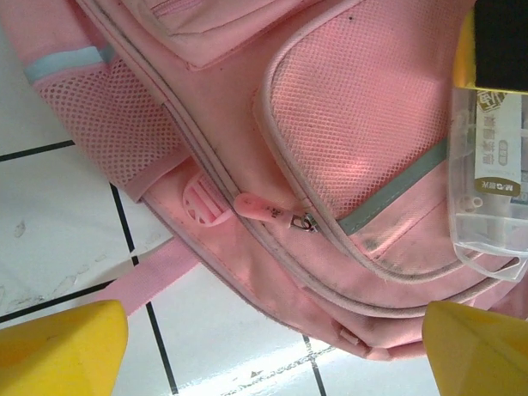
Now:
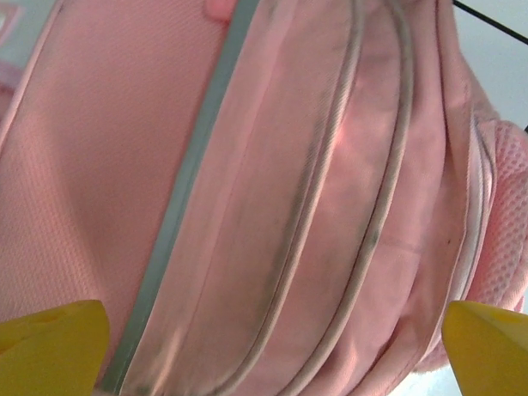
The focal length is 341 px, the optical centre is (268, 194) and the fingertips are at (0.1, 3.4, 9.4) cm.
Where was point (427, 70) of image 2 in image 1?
out of view
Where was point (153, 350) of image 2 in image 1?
[391, 221]
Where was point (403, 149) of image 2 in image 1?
out of view
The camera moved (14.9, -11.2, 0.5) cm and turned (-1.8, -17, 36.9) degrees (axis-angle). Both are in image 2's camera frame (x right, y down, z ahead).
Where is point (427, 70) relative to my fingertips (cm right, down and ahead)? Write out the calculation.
Same point in image 1: out of view, so can't triangulate
Depth ≈ 15.2 cm
Right of the camera = (x − centre x) × depth / focal length = (427 − 268) × 15.2 / 341 = 7.1 cm
Down from the camera = (y − centre y) × depth / focal length = (70 − 194) × 15.2 / 341 = -5.5 cm
From the fingertips = (right, down, depth) − fingertips = (7.1, -5.5, 15.2) − (0.1, 3.4, 9.4) = (7.0, -8.9, 5.8) cm
Between the fingers? no
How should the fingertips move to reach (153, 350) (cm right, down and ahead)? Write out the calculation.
Same point in image 1: (391, 221)
Lens distortion: small
With the camera's turn undone = (391, 221) rotated by (1.8, 17, -36.9) degrees = (502, 86)
Disparity in x = 502 − 153 = 349 px
Pixels from centre = 502 − 268 = 234 px
Depth = (focal length × move right − pixels from centre × move ahead) / disparity = (341 × 14.9 − 234 × 0.5) / 349 = (5080.9 − 117) / 349 = 4963.9 / 349 = 14.2 cm
Right of the camera = (x − centre x) × depth / focal length = (153 − 268) × 14.2 / 341 = -4.8 cm
Down from the camera = (y − centre y) × depth / focal length = (350 − 194) × 14.2 / 341 = 6.5 cm
From the fingertips = (right, down, depth) − fingertips = (-4.8, 6.5, 14.2) − (0.1, 3.4, 9.4) = (-4.9, 3.1, 4.8) cm
Between the fingers? no
